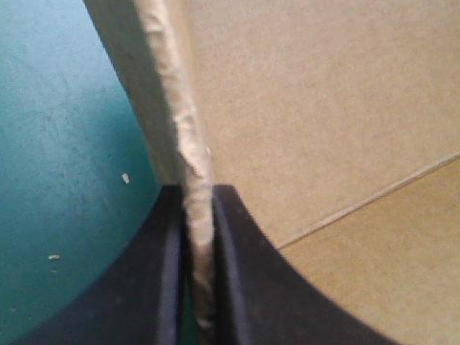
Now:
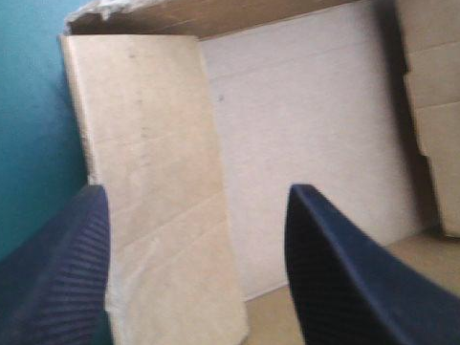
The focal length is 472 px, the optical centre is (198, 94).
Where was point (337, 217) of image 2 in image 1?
on the gripper
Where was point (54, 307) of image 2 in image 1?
on the gripper
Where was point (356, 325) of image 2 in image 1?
on the gripper
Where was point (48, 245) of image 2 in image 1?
on the gripper
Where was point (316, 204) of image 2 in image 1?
on the gripper
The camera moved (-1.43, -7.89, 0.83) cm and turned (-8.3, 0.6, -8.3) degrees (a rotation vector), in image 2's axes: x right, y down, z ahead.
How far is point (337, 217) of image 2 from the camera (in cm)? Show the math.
In image 1: it moves with the camera, so can't triangulate
Depth by eye ≈ 9.9 cm
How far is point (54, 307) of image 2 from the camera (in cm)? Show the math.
In image 1: it moves with the camera, so can't triangulate
Depth by eye ≈ 7.8 cm
